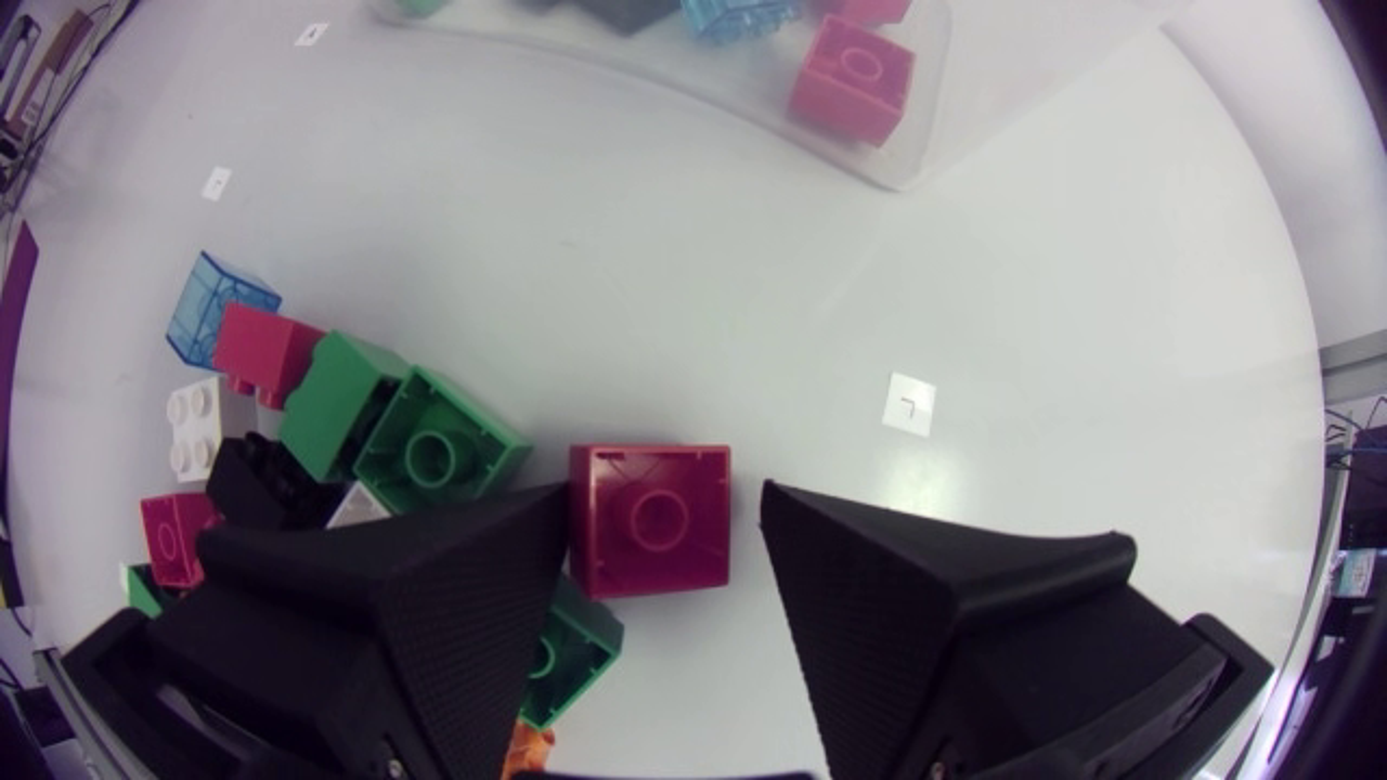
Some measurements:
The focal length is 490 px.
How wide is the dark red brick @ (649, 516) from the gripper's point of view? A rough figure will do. About 0.04 metres.
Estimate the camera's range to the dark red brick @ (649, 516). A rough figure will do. The camera is 0.11 metres from the dark red brick @ (649, 516).
